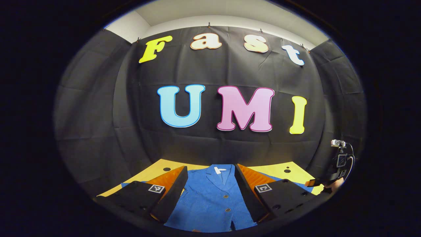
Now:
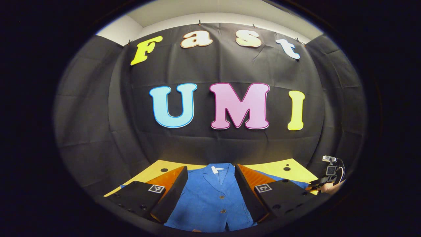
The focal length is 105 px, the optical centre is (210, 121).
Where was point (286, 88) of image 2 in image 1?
[289, 93]
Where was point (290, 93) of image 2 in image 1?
[293, 98]
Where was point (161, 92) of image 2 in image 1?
[169, 91]
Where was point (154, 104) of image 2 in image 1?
[161, 103]
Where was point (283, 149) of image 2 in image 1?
[283, 152]
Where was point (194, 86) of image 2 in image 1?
[203, 87]
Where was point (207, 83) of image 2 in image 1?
[215, 85]
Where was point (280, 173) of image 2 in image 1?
[280, 175]
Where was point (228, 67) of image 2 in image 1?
[236, 71]
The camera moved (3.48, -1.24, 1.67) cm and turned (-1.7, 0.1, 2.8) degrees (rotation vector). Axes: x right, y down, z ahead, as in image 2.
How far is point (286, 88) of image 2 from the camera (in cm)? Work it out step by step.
In image 1: (289, 93)
Lens distortion: too large to triangulate
Depth by eye ≈ 50.4 cm
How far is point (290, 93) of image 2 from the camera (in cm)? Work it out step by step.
In image 1: (293, 98)
Lens distortion: too large to triangulate
Depth by eye ≈ 50.6 cm
